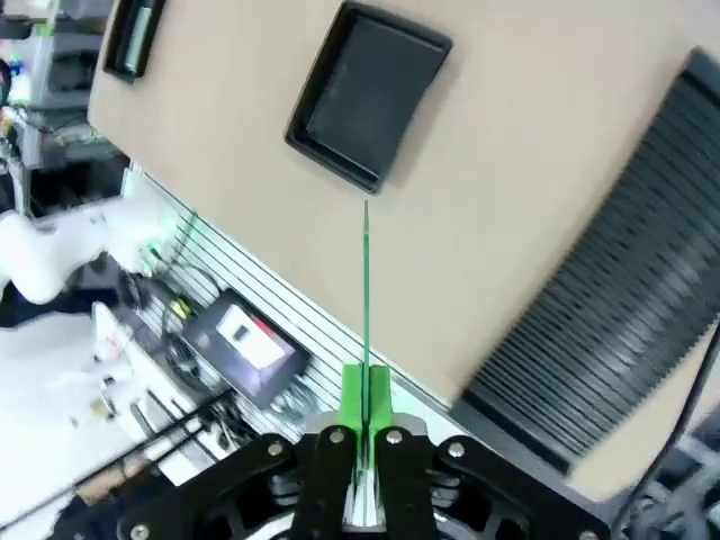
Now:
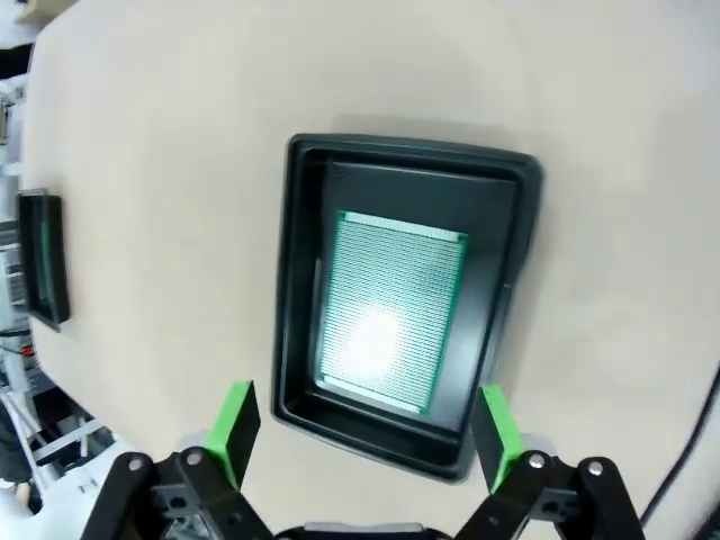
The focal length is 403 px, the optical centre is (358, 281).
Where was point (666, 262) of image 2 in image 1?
[511, 114]
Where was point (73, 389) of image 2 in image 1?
[118, 136]
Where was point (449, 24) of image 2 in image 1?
out of view
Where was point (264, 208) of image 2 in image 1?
[318, 31]
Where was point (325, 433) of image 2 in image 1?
[308, 153]
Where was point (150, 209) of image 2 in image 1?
[243, 15]
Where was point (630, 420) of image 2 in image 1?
[474, 196]
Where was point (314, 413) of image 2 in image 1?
[305, 143]
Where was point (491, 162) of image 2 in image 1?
[431, 37]
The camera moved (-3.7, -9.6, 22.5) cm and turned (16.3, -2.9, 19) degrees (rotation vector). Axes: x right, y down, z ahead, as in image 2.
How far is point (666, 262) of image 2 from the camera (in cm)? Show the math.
Match in image 1: (511, 114)
Lens distortion: too large to triangulate
Estimated depth ≈ 17.1 cm
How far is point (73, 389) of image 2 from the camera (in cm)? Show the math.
Match in image 1: (118, 136)
Lens distortion: too large to triangulate
Estimated depth ≈ 50.6 cm
